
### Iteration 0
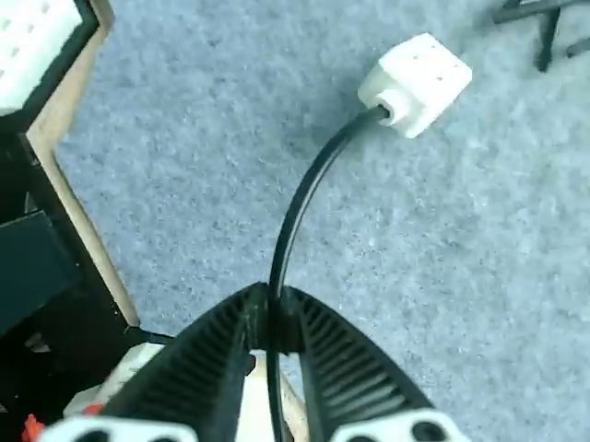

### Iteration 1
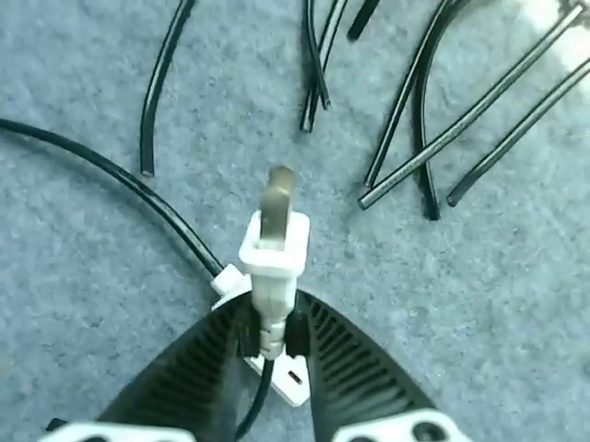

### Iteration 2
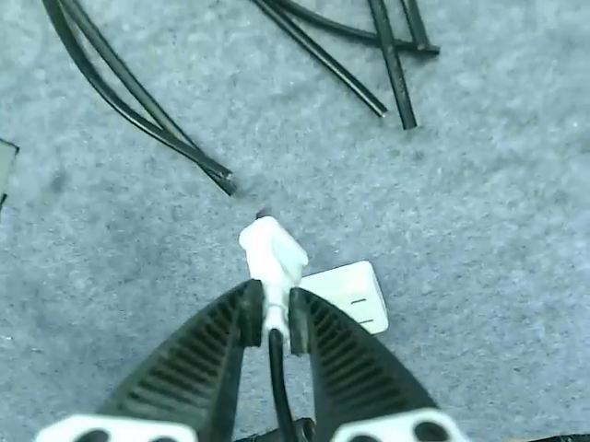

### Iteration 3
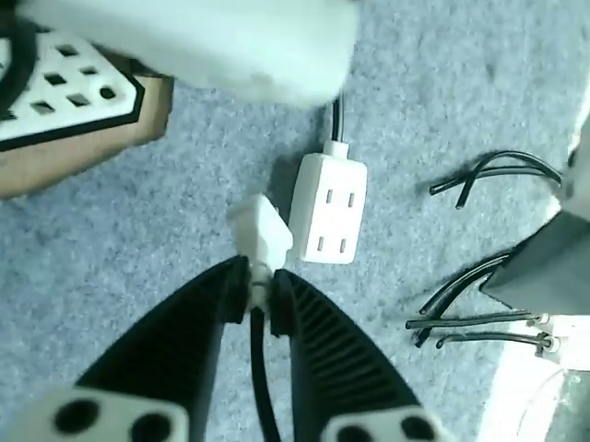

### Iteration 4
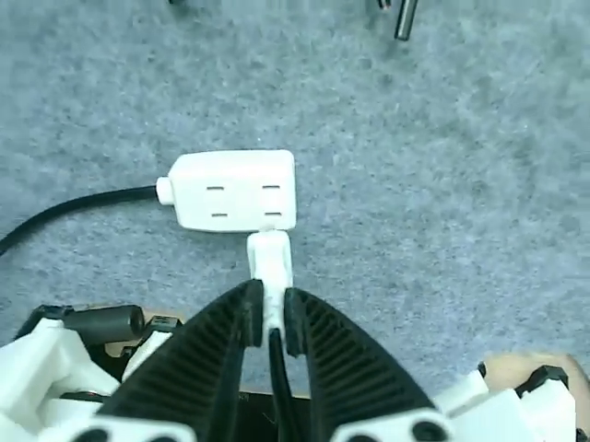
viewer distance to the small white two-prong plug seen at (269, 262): 142 mm
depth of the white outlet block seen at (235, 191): 161 mm
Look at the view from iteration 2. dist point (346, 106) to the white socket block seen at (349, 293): 79 mm
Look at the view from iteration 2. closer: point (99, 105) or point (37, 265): point (99, 105)
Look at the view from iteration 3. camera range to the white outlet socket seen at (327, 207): 179 mm
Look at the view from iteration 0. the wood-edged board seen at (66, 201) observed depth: 186 mm
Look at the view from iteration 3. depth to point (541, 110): 216 mm
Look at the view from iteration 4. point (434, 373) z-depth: 241 mm
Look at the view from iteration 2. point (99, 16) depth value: 152 mm
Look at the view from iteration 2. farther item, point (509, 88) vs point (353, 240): point (353, 240)
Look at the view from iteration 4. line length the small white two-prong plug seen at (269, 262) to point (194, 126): 66 mm
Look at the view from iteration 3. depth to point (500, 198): 209 mm
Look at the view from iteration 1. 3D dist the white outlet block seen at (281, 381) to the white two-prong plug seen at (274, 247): 91 mm
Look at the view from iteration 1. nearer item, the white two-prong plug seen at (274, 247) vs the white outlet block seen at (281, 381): the white two-prong plug
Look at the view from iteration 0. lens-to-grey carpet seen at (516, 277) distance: 214 mm
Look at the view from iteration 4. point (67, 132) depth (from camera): 165 mm
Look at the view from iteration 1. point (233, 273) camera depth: 162 mm
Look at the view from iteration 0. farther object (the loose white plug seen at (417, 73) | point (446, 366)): point (446, 366)
